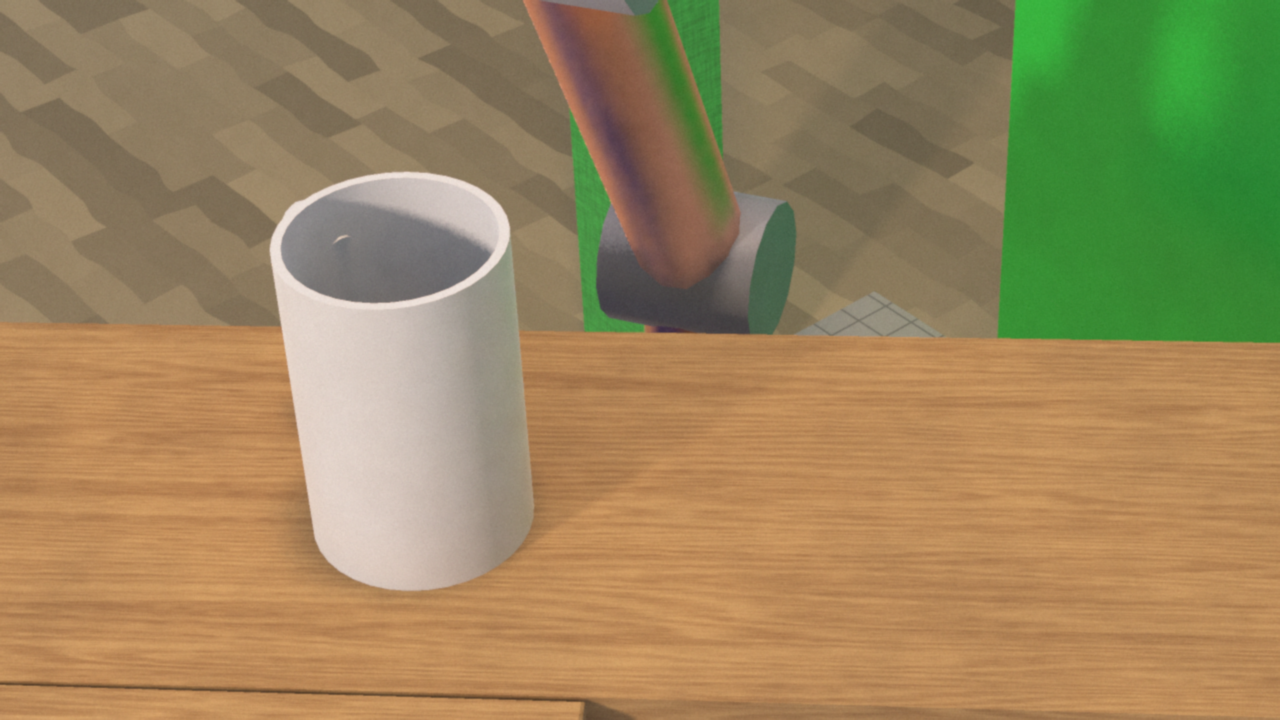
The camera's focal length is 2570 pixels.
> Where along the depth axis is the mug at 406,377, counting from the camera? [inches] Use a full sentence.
Relative to the camera, the mug at 406,377 sits at a depth of 29.1 in.
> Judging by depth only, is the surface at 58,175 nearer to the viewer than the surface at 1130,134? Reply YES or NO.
NO
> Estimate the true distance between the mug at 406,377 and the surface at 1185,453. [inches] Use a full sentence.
The direct distance between the mug at 406,377 and the surface at 1185,453 works out to 10.2 in.
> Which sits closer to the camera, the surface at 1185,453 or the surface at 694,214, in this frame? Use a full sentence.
In the comparison between the surface at 1185,453 and the surface at 694,214, the closer to the camera is the surface at 1185,453.
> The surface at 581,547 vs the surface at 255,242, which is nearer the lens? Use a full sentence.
Of the surface at 581,547 and the surface at 255,242, nearest the camera position is the surface at 581,547.
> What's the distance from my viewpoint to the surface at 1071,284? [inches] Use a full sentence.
In camera coordinates, the surface at 1071,284 has a depth of 52.0 in.
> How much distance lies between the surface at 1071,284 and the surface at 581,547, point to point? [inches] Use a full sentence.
From the surface at 1071,284 to the surface at 581,547 it is 22.8 in.
